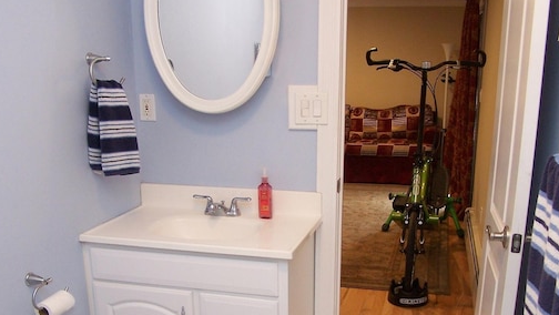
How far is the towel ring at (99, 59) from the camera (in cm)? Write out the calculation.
Endpoints: (89, 77), (125, 77)
True size ≈ 12.6 cm
Size in the image = 125 - 89 = 36 px
Focal length ≈ 520 px
Distance = focal length · true size / size in the image = 520 · 12.6 / 36 = 182.0 cm
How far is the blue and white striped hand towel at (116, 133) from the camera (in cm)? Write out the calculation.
Endpoints: (107, 79), (115, 176)
True size ≈ 34.6 cm
Size in the image = √((115 - 107)² + (176 - 79)²) = 97 px
Distance = focal length · true size / size in the image = 520 · 34.6 / 97 = 185.5 cm
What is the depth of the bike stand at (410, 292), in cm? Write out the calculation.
Endpoints: (388, 293), (428, 293)
True size ≈ 24.7 cm
Size in the image = 428 - 388 = 40 px
Distance = focal length · true size / size in the image = 520 · 24.7 / 40 = 321.1 cm
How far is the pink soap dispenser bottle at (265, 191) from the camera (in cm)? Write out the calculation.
Endpoints: (265, 170), (265, 219)
True size ≈ 19.7 cm
Size in the image = 219 - 170 = 49 px
Distance = focal length · true size / size in the image = 520 · 19.7 / 49 = 209.1 cm
